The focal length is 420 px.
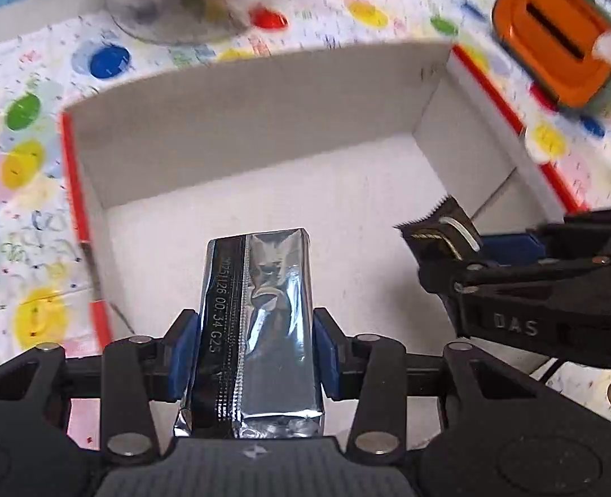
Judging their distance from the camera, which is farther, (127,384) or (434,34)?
(434,34)

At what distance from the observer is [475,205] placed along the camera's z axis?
32.1 cm

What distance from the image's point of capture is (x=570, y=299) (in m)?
0.120

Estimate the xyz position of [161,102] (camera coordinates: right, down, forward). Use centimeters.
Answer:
(-8.4, -8.6, 22.8)

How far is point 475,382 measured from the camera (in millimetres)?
82

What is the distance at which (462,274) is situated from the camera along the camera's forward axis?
0.631 ft

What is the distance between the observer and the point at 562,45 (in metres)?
0.396

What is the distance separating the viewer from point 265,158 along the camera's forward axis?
318 millimetres

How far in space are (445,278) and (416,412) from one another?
102mm

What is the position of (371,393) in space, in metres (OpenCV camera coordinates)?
(0.014, 0.029, 0.081)

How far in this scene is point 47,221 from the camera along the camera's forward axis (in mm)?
274

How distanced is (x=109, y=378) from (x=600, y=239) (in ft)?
0.680

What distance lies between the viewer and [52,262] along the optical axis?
262 mm

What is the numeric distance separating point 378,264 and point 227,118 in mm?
149

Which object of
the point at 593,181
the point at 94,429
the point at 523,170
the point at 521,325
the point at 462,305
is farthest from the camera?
the point at 593,181

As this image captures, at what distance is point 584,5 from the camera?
341 mm

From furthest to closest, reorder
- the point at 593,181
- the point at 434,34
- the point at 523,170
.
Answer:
the point at 434,34, the point at 593,181, the point at 523,170

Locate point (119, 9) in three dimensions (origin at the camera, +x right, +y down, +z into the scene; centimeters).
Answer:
(-19.0, -24.9, 36.0)

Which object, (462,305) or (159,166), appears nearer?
(462,305)

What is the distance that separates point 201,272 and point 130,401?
21.4 cm

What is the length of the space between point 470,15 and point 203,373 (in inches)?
23.42

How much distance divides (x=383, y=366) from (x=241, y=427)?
48 mm
